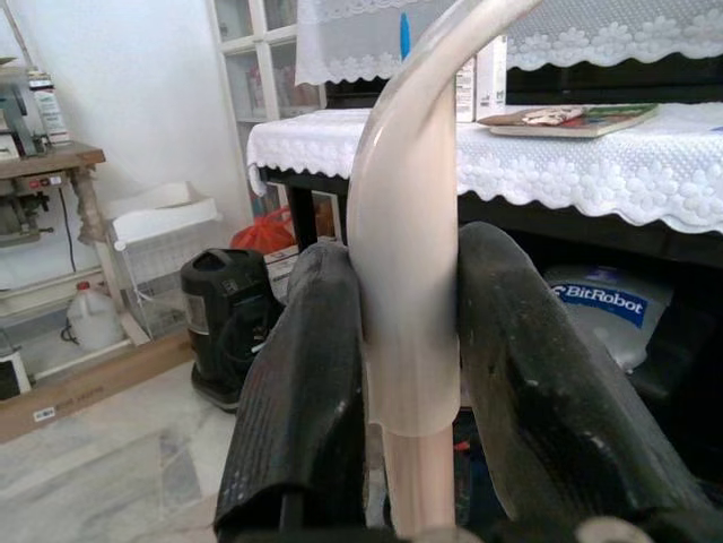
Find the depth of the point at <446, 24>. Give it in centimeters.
roughly 6.3 cm
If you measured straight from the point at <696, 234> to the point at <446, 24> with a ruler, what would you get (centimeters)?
roughly 63.8 cm
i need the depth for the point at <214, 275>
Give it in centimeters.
roughly 113.3 cm
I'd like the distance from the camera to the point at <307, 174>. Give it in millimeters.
roughly 1073 mm
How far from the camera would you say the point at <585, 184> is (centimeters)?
roughly 63.1 cm
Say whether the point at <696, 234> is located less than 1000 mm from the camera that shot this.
yes
